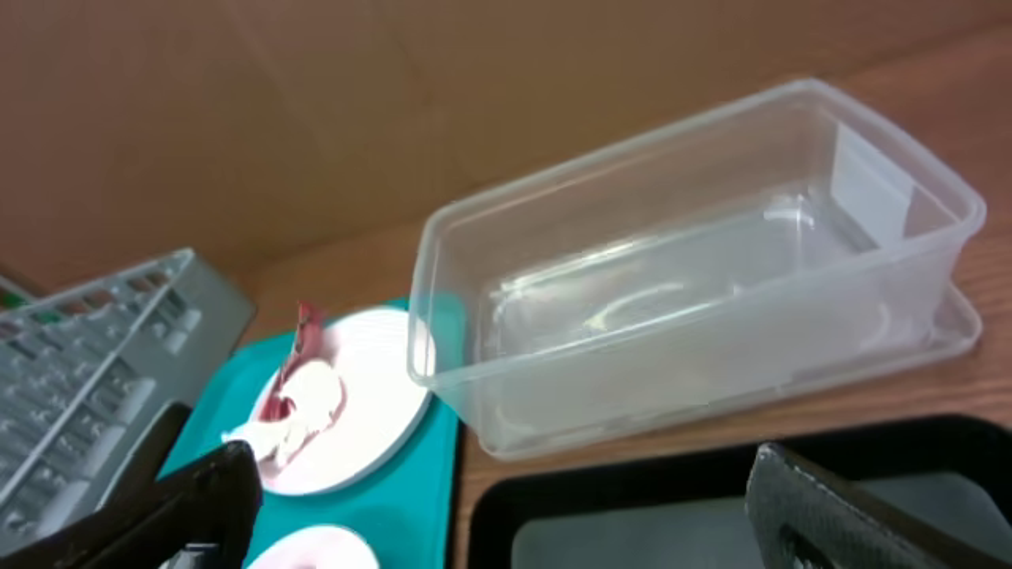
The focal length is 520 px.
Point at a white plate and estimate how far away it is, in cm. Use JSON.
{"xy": [353, 448], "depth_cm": 41.7}
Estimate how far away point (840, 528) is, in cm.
7.0
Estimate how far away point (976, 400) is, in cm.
27.8
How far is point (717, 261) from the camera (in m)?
0.416
